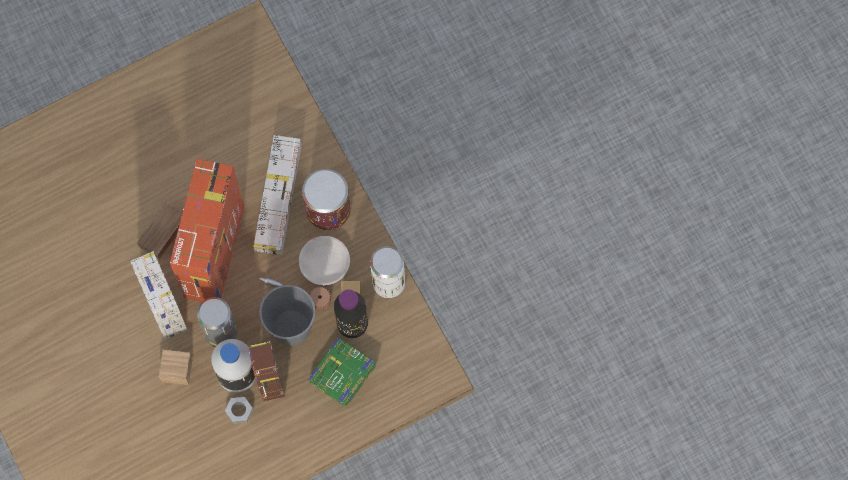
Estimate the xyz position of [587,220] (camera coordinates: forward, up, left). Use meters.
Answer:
(5.048, 0.037, -0.307)

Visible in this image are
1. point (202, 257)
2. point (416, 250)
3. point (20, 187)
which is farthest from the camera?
point (416, 250)

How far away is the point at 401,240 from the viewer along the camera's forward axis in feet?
16.544

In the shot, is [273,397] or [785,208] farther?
[785,208]

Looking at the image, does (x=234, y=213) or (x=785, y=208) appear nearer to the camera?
(x=234, y=213)

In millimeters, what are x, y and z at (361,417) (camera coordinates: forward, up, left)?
(4329, -286, 101)

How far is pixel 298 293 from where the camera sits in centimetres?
429.8

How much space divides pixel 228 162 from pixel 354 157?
0.668 m

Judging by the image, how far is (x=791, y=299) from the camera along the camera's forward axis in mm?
5002

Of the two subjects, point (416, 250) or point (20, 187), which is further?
point (416, 250)

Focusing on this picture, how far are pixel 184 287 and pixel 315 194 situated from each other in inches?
10.14

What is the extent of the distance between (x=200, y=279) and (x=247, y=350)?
135 millimetres

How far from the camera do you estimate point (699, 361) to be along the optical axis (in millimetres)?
4972

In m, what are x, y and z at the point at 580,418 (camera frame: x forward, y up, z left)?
(4.946, -0.328, -0.288)

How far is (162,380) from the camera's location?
170.65 inches

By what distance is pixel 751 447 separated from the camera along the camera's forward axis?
492.7cm

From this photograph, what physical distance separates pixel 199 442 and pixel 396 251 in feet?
1.460

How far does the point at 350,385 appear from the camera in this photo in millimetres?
4315

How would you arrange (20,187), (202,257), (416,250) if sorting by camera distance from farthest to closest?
(416,250) → (20,187) → (202,257)

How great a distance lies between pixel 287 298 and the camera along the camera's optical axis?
14.196 feet

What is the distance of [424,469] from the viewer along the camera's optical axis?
492.4 cm

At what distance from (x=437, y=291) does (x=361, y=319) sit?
2.463ft

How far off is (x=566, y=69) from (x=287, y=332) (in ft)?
3.370
